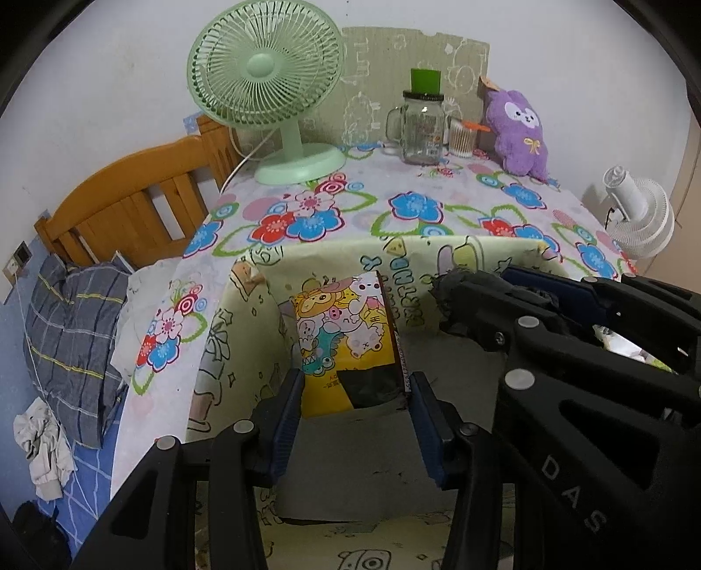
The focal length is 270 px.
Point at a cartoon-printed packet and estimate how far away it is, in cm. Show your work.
Location: (351, 357)
Edge pixels: (302, 356), (395, 332)
Size in pixels = √((395 - 302)² + (356 - 332)²) = 96 px
Real size ≈ 4.5 cm
Depth = focal length × real size / size in pixels = 270 × 4.5 / 96 = 12.7 cm
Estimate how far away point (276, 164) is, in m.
0.429
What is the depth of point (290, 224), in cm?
33.3
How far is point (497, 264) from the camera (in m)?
0.150
